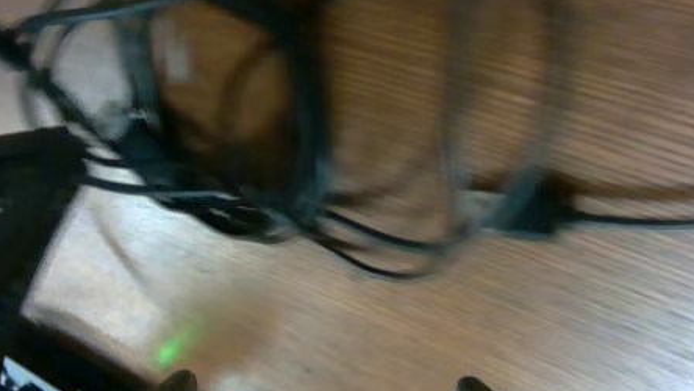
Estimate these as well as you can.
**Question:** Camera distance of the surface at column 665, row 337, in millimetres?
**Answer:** 155 millimetres

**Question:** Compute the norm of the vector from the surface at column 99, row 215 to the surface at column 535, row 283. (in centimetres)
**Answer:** 21.6 centimetres

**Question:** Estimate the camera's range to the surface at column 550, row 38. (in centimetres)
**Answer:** 13.4 centimetres

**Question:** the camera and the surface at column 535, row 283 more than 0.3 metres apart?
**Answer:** no

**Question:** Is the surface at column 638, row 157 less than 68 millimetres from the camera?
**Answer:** no

